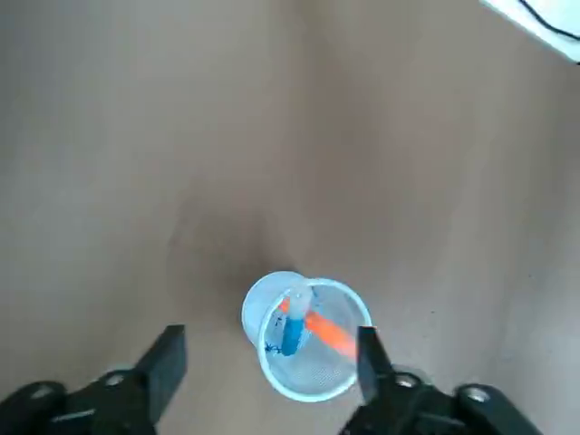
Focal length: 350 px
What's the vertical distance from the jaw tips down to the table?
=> 0.188 m.
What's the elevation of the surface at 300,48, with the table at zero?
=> 0.000 m.
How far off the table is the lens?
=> 0.341 m.
